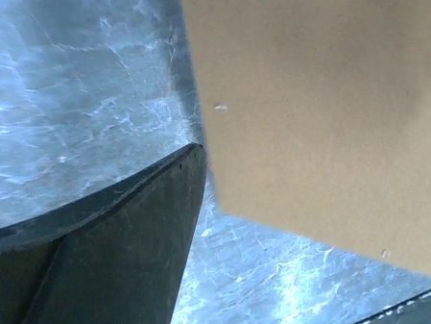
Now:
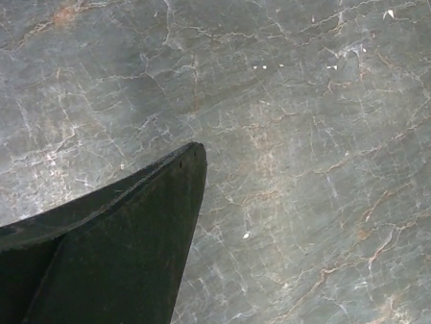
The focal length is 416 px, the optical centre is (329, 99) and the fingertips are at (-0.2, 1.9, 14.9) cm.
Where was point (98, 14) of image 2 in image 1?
out of view
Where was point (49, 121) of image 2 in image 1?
out of view
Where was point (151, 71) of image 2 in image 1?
[113, 43]
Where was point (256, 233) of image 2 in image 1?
[217, 230]
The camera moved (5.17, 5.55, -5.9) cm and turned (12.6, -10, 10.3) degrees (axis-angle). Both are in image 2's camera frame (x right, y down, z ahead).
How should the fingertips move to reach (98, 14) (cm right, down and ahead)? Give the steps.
Same point in image 1: out of view, so can't triangulate
Estimated depth ~ 26.8 cm
Right of the camera = (x - centre x) * depth / focal length = (98 - 329) * 26.8 / 416 = -14.9 cm
Down from the camera = (y - centre y) * depth / focal length = (14 - 99) * 26.8 / 416 = -5.5 cm
Offset = (right, down, depth) - fingertips = (-14.9, -5.5, 26.8) - (-0.2, 1.9, 14.9) = (-14.7, -7.4, 11.9) cm
If I closed now, would that point be between the fingertips? no
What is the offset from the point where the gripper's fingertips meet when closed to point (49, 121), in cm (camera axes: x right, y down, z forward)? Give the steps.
Same point in image 1: out of view, so can't triangulate
Estimated depth ~ 26.1 cm
Right of the camera ~ -17.8 cm
Down from the camera ~ 1.4 cm
Offset = (right, down, depth) - fingertips = (-17.8, 1.4, 26.1) - (-0.2, 1.9, 14.9) = (-17.6, -0.5, 11.2) cm
If I closed now, would that point be between the fingertips? no
